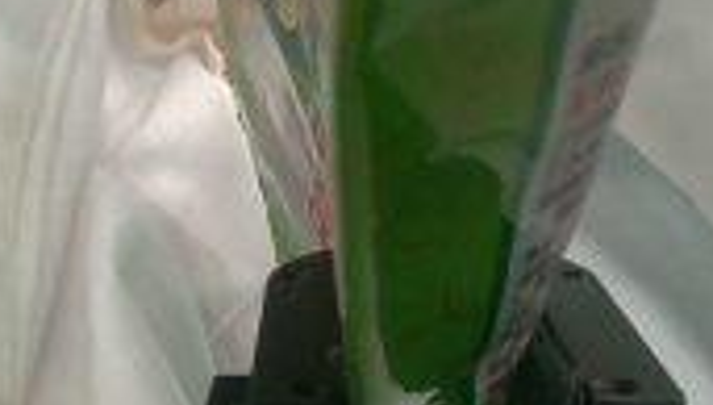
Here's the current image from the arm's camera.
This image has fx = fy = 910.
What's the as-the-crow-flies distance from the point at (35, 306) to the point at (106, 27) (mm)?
74 mm

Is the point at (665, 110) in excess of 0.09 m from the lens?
yes

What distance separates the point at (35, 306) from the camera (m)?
0.177 m

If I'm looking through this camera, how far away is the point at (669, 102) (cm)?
20.1 cm

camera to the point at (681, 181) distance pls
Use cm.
21.1 cm

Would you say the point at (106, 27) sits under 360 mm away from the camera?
yes

